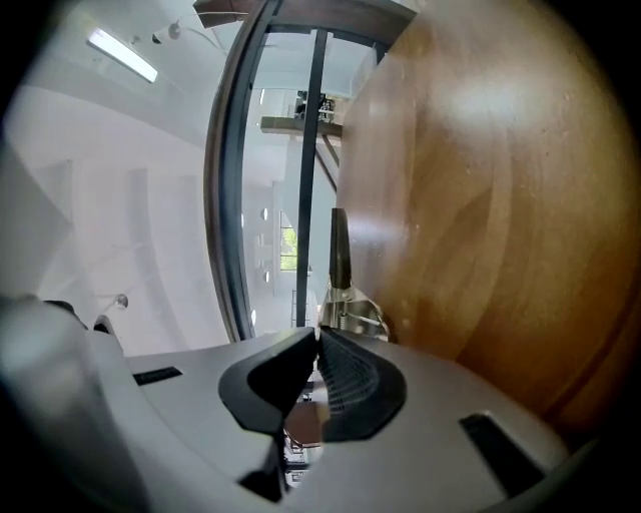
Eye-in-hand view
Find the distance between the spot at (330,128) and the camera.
1.43 m
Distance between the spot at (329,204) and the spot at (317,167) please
0.48 m
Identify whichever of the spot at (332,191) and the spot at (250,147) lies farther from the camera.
the spot at (250,147)
